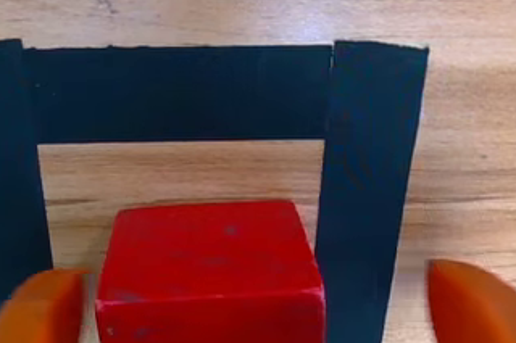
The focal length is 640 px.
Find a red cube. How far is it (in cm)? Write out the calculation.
Position in the image: (208, 300)
Opposite edges: (100, 338), (322, 323)
Size in pixels = √((322 - 100)² + (338 - 323)²) = 223 px
Real size ≈ 3.8 cm
Distance from the camera = focal length · real size / size in pixels = 640 · 3.8 / 223 = 10.9 cm
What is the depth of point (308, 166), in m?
0.141
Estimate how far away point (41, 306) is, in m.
0.119
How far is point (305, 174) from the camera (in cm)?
14.2
